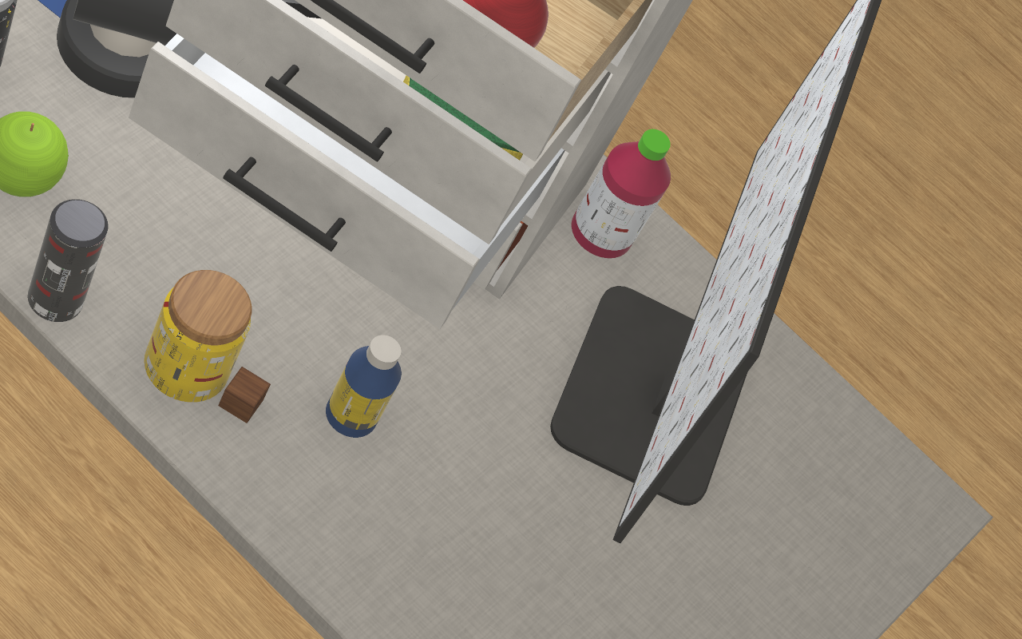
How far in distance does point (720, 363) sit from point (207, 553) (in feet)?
4.085

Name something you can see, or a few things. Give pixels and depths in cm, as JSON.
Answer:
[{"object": "monitor", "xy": [728, 319], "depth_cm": 223.0}, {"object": "jar", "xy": [198, 335], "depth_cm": 226.5}]

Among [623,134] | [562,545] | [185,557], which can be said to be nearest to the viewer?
[562,545]

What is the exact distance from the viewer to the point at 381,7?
212.3 cm

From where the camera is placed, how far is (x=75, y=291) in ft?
7.598

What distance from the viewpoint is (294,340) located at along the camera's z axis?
2433 mm

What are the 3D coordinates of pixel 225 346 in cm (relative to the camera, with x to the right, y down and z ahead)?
(-26.2, 2.5, 228.5)

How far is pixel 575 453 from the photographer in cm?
246.1

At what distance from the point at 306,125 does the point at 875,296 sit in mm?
1627

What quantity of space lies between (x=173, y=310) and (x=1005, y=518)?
1.778 m

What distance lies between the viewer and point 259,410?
2375 mm

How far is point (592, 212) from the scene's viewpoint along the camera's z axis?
2.579 meters

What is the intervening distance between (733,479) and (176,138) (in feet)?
2.152

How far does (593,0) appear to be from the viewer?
227.7 centimetres

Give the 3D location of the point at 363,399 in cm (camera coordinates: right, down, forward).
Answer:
(-13.8, 7.5, 233.9)

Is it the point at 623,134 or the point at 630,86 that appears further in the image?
the point at 623,134

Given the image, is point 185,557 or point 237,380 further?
point 185,557

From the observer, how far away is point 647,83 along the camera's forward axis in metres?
3.935
